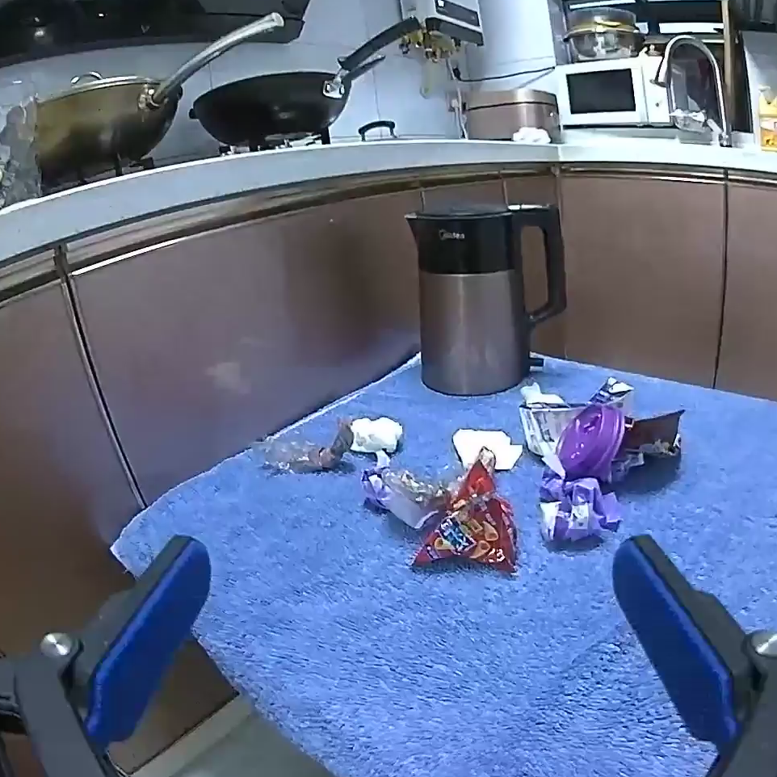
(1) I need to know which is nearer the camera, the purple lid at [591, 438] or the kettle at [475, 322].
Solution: The purple lid
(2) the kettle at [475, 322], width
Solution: 0.195 metres
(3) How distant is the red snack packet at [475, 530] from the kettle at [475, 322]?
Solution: 0.320 metres
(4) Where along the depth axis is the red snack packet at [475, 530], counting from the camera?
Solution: 0.369 metres
